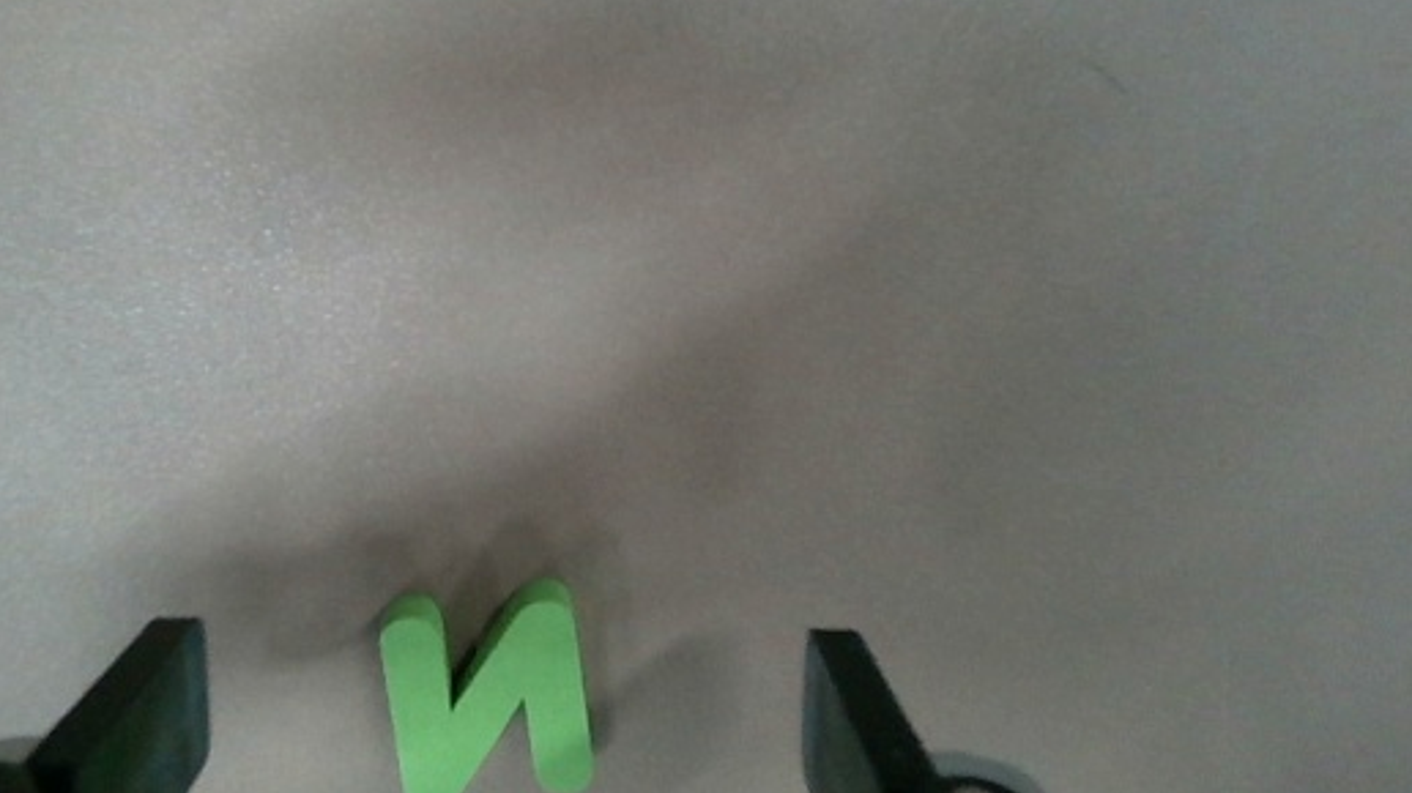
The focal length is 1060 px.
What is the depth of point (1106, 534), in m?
0.168
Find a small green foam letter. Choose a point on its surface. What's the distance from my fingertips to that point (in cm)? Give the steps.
Where the fingertips would meet: pixel (505, 683), depth ~ 16.4 cm
Small green foam letter: pixel (529, 652), depth ~ 16.1 cm
Forward = object depth - fingertip depth = 16.1 - 16.4 = -0.3 cm
Right of the fingertips ~ 0.4 cm
Down from the fingertips ~ -0.6 cm
Distance = sqrt(forward**2 + right**2 + down**2) = sqrt((-0.3)**2 + 0.4**2 + (-0.6)**2) = 0.8 cm
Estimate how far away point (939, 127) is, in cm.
16.0
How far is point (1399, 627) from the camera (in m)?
0.171
